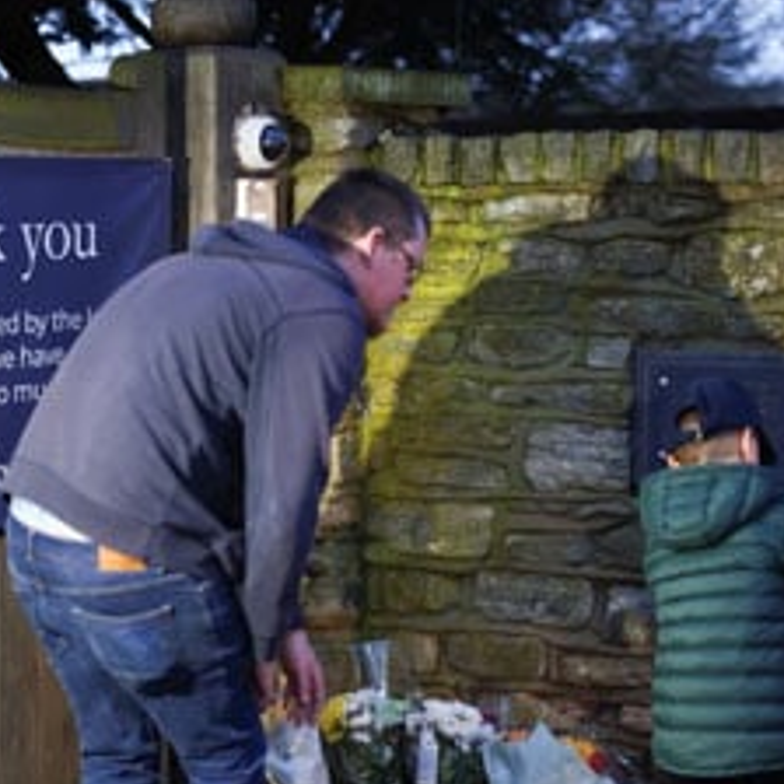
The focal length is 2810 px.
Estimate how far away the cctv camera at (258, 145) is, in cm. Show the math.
Endpoints: (262, 112), (262, 173)
Real size ≈ 15.3 cm
Apparent size = 173 − 112 = 61 px
Depth = focal length × real size / apparent size = 2810 × 15.3 / 61 = 704.8 cm
